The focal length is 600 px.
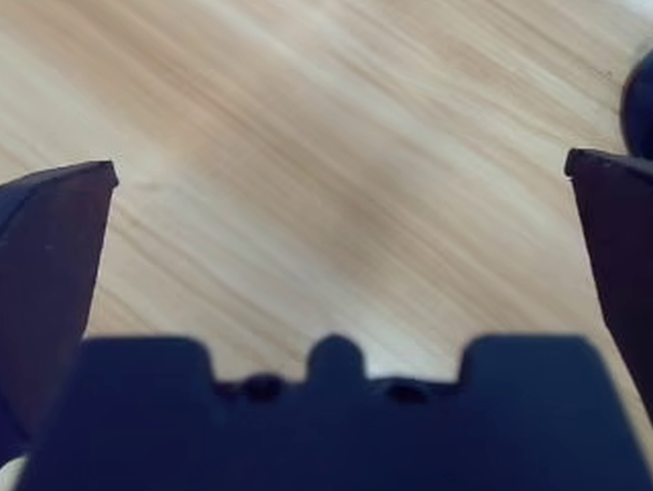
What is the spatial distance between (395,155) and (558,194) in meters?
0.092

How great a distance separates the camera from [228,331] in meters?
0.311

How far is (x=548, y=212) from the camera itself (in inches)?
12.91

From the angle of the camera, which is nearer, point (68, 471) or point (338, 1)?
point (68, 471)

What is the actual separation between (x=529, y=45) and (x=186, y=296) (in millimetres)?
238

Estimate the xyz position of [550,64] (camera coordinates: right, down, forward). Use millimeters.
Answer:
(129, -104, 340)

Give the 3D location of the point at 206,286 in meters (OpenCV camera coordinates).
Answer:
(-0.061, 0.021, 0.313)

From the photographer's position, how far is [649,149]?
1.078 feet

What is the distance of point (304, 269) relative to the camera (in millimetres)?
317

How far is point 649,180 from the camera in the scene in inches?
3.68

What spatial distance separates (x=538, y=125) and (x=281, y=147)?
145mm

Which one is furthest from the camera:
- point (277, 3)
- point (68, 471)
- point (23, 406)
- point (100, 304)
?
point (277, 3)

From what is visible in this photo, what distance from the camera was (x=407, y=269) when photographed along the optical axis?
320 millimetres

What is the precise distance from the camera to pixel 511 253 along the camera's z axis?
32.4 cm

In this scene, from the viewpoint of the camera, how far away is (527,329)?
31.9 cm

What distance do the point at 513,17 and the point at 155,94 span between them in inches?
8.25

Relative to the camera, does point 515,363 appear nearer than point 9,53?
Yes

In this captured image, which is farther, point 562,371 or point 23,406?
point 23,406

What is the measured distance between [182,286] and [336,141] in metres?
0.112

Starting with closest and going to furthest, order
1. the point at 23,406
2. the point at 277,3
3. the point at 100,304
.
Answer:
the point at 23,406, the point at 100,304, the point at 277,3

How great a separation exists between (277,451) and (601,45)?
36.2cm

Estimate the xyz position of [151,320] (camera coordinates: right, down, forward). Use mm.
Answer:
(-88, 38, 310)

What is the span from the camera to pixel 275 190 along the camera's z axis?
0.322 meters
